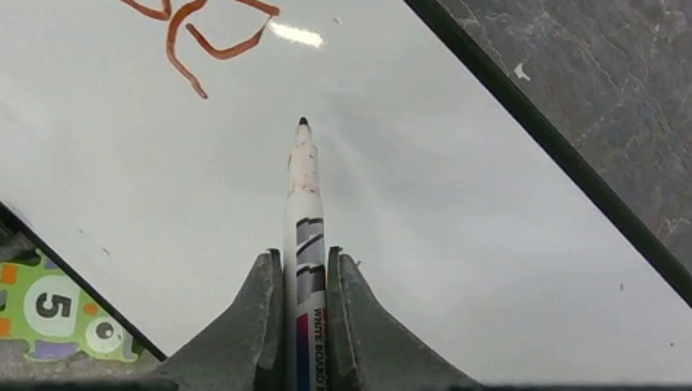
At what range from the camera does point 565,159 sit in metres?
0.187

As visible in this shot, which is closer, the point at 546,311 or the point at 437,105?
the point at 437,105

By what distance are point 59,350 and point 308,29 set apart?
20.2 cm

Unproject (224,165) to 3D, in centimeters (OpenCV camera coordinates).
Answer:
(-4.5, -1.1, 23.0)

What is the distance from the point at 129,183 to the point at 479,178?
139mm

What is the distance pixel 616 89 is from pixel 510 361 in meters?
0.213

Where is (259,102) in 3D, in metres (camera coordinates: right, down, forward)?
(-0.030, -0.031, 0.212)

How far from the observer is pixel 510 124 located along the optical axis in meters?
0.186

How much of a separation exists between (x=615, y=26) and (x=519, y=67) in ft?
0.216

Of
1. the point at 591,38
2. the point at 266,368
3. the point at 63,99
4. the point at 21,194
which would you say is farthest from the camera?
the point at 591,38

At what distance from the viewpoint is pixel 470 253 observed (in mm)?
212

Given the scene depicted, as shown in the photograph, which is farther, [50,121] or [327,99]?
[50,121]

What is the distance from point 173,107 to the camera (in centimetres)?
22.5

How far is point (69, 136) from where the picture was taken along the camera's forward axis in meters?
0.249

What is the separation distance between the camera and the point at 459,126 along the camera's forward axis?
0.630ft

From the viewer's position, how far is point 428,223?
212 millimetres

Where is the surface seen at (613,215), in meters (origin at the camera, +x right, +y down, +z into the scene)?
(0.079, 0.006, 0.190)

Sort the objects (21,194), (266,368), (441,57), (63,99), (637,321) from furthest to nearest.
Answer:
(21,194) → (63,99) → (637,321) → (441,57) → (266,368)

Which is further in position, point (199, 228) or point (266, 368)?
point (199, 228)

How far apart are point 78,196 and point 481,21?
0.233 m

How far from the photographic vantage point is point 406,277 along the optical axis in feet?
0.740

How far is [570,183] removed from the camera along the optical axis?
189 mm

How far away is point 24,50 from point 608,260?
0.725 feet
